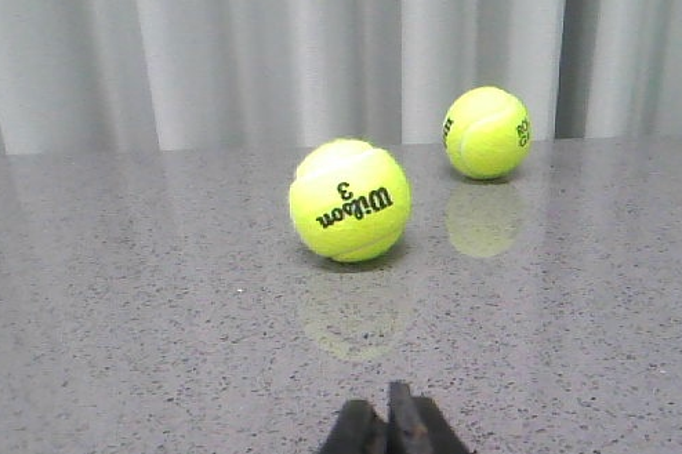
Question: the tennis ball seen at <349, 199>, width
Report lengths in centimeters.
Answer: Roughly 6.5 cm

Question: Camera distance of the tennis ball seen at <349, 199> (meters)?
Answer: Roughly 0.348 m

